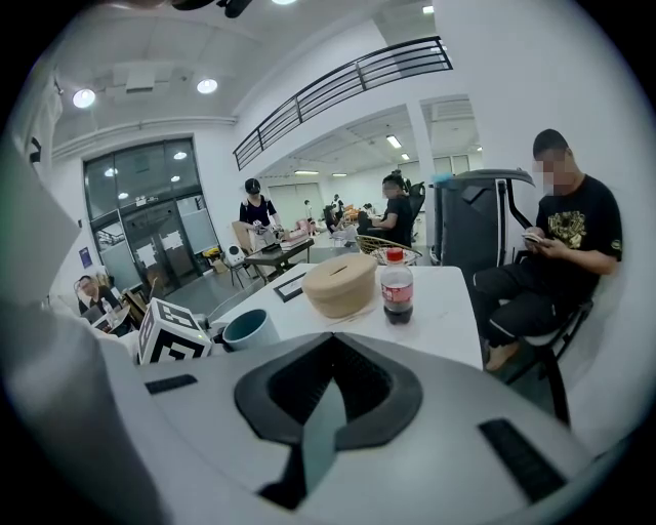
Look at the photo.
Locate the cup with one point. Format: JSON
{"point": [247, 329]}
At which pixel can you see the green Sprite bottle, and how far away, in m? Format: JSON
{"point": null, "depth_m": null}
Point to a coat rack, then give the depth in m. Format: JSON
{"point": null, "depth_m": null}
